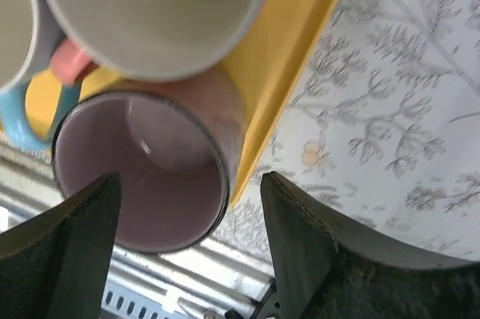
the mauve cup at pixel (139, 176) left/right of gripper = left
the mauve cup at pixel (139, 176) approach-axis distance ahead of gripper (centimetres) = 5.0
